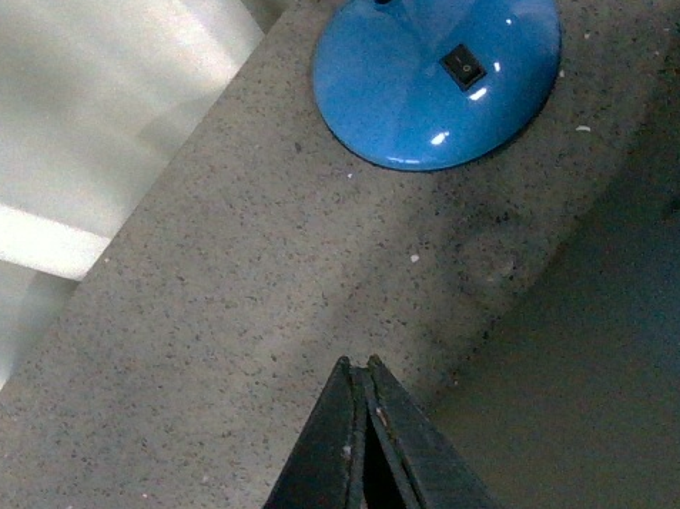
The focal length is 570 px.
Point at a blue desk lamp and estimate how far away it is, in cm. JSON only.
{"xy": [436, 60], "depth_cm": 30.1}
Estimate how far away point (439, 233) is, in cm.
30.1
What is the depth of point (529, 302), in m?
0.271
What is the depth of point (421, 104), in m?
0.304
